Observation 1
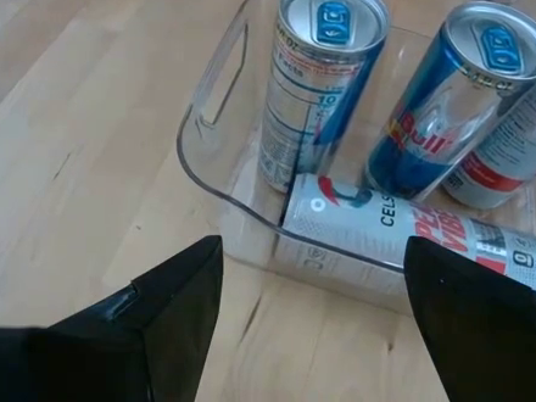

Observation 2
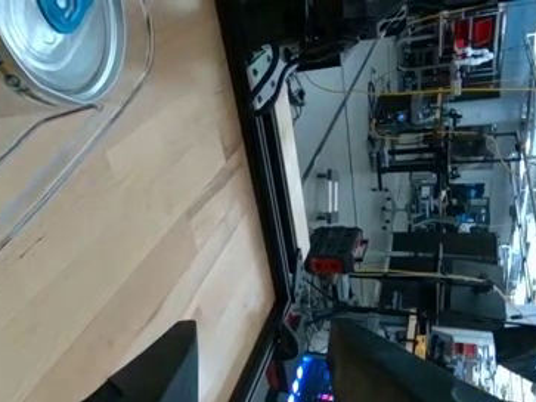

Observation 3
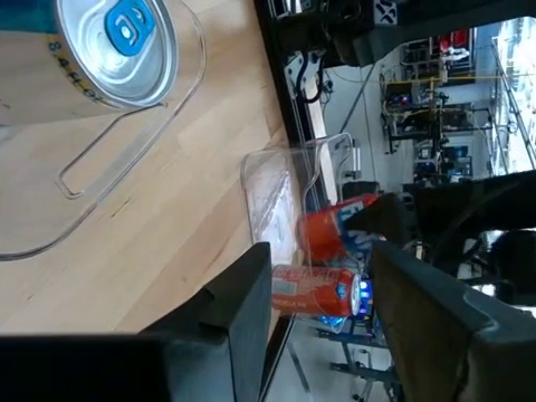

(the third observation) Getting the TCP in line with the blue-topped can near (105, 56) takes 7.1 centimetres to the left and 5.9 centimetres up.
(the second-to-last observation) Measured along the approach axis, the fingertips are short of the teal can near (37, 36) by 4.1 centimetres.
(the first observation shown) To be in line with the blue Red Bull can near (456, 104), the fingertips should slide 8.8 centimetres to the right.
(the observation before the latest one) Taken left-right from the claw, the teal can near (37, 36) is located 5.5 centimetres to the left.
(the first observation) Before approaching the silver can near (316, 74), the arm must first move 1.4 centimetres to the right and 4.1 centimetres up.
